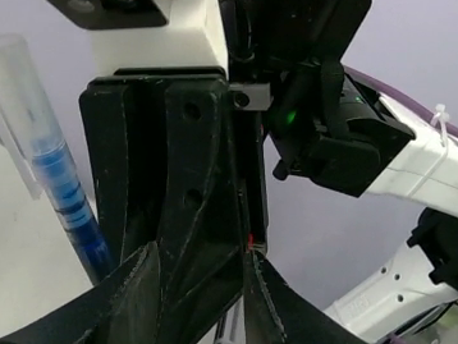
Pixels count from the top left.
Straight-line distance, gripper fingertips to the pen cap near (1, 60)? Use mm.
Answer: roughly 75 millimeters
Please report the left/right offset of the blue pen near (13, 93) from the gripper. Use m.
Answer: My estimate is 0.042 meters to the left.
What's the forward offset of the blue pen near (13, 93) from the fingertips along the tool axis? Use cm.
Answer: 1.0 centimeters.
